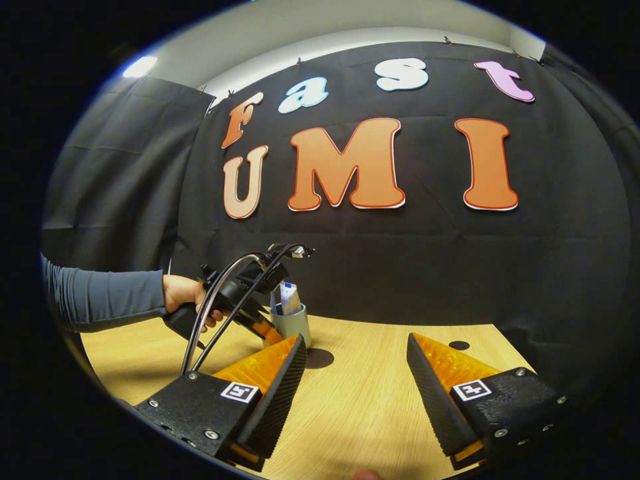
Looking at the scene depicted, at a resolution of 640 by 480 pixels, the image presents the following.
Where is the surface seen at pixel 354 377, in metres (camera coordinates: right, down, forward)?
(0.051, 0.284, 0.312)

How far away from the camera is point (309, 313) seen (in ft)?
2.220

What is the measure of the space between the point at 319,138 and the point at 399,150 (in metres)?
0.250

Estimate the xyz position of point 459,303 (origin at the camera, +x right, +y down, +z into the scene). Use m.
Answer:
(0.358, 0.190, 0.445)

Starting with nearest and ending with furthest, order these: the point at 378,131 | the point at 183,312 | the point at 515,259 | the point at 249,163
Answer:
the point at 183,312 → the point at 515,259 → the point at 378,131 → the point at 249,163

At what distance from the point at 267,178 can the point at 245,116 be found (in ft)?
1.492

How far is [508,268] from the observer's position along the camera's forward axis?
1.203ft

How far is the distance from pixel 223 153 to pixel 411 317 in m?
1.059

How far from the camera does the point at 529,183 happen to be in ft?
1.009

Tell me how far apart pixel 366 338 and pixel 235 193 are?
2.437ft

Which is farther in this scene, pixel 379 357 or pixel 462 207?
pixel 462 207

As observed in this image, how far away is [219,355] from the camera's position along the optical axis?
0.380 m

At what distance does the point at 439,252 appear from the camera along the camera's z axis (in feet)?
1.498

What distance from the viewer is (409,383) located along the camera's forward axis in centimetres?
26.2

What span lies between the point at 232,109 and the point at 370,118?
2.635 feet

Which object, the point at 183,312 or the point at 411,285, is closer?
the point at 183,312

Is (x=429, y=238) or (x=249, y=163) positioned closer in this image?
(x=429, y=238)

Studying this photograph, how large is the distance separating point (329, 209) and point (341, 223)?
0.056 meters

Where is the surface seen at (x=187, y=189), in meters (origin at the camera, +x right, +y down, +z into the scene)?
(-0.678, -0.285, 0.897)

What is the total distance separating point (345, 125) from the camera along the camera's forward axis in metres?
0.549

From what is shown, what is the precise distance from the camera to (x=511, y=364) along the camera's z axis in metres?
0.210

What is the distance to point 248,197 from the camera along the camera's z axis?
755mm

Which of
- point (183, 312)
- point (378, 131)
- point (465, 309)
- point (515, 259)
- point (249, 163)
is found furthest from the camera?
point (249, 163)
